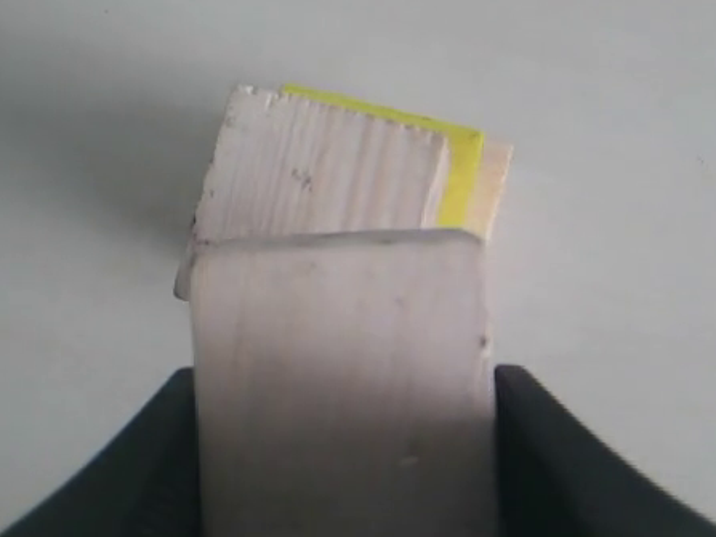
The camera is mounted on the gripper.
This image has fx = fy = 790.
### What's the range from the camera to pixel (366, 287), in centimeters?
10.3 cm or so.

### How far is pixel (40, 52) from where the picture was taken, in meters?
0.383 m or so.

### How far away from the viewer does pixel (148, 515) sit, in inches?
Looks like 3.3 in.

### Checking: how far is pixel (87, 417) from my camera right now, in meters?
The depth is 0.380 m.

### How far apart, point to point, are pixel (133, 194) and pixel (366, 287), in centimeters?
Around 29.7 cm.

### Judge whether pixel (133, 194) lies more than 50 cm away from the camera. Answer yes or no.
no

